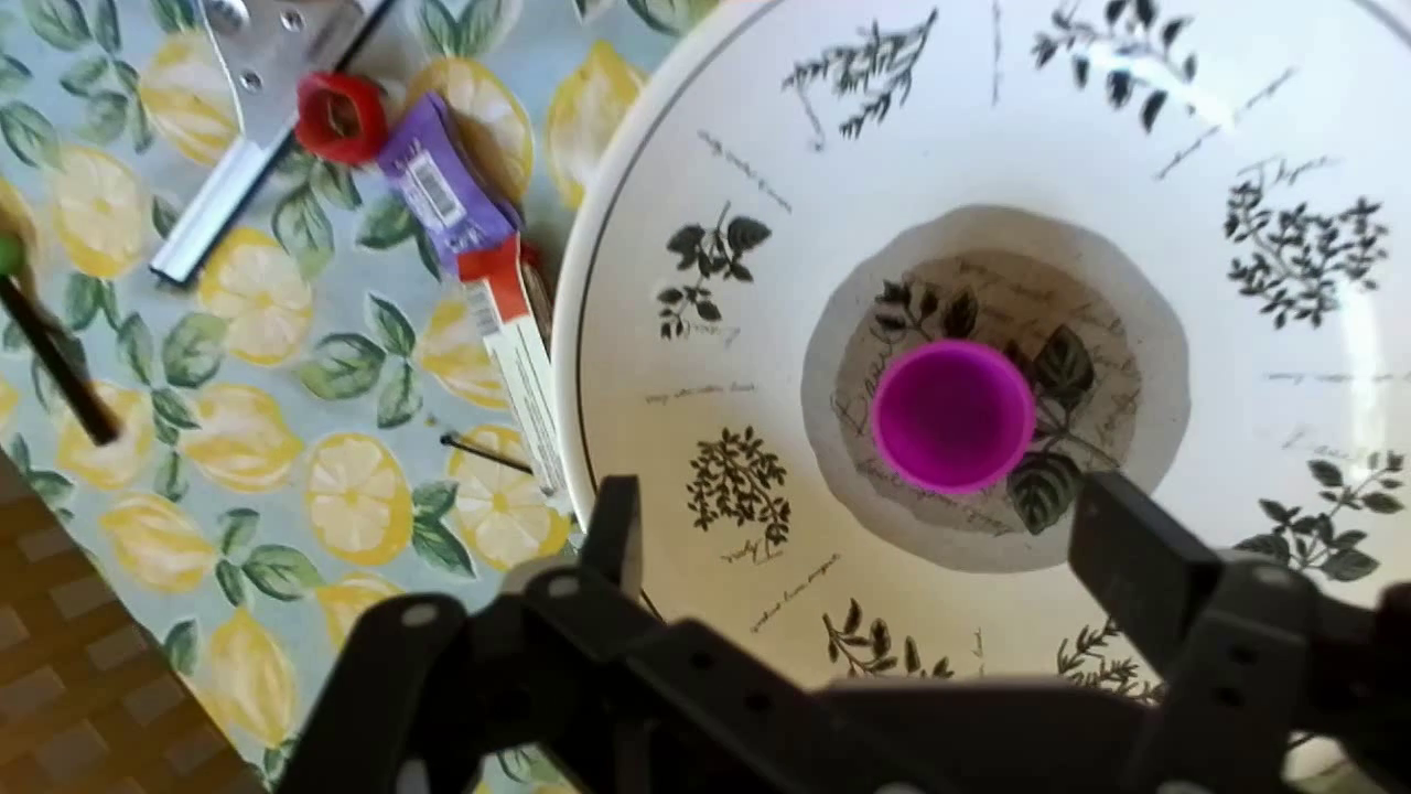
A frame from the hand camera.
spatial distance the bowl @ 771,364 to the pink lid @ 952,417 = 8.0 cm
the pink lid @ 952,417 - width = 6.3 cm
